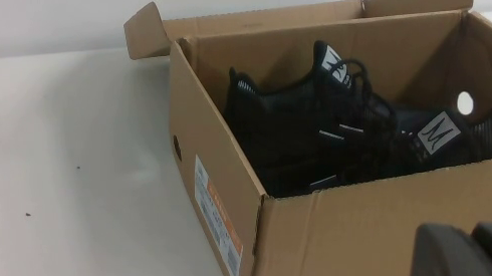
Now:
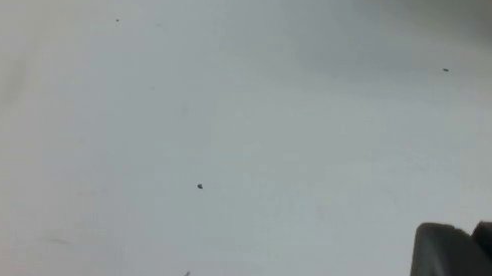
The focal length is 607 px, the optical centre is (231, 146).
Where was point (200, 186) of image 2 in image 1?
out of view
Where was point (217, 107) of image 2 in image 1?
out of view
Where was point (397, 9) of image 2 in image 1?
out of view
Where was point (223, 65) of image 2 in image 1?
out of view
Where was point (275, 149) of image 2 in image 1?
out of view
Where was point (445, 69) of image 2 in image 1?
out of view
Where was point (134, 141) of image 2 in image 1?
out of view
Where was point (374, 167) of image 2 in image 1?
out of view
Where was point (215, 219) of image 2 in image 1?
out of view
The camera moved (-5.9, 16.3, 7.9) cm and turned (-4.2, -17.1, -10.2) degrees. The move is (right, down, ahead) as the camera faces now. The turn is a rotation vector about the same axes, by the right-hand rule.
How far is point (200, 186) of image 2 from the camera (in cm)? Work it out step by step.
Same point in image 1: out of view, so can't triangulate
Depth by eye: about 29.0 cm
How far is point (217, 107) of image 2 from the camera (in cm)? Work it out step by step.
Same point in image 1: out of view, so can't triangulate
Depth by eye: about 33.2 cm
